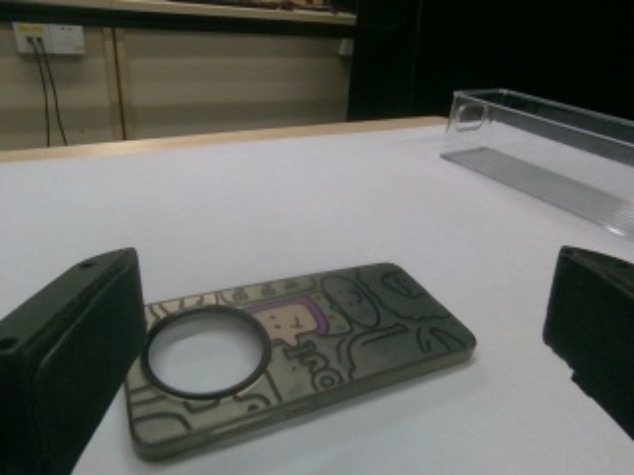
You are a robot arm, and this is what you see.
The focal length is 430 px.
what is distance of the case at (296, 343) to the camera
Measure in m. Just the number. 0.199
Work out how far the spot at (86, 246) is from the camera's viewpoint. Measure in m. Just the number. 0.267
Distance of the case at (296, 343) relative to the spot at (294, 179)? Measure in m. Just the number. 0.222
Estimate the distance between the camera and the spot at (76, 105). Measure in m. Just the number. 1.313
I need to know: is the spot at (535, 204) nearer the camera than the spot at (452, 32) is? Yes
